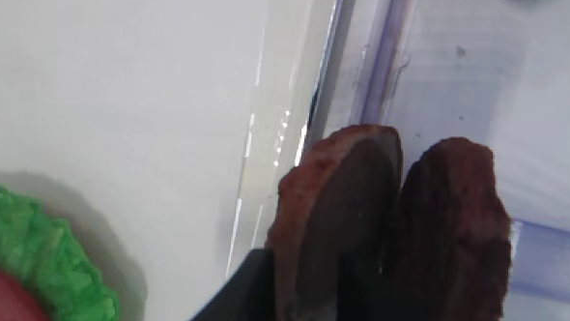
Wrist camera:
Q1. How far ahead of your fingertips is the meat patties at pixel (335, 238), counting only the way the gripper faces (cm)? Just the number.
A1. 2.2

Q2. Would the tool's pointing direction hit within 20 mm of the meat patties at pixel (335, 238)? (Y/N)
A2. Y

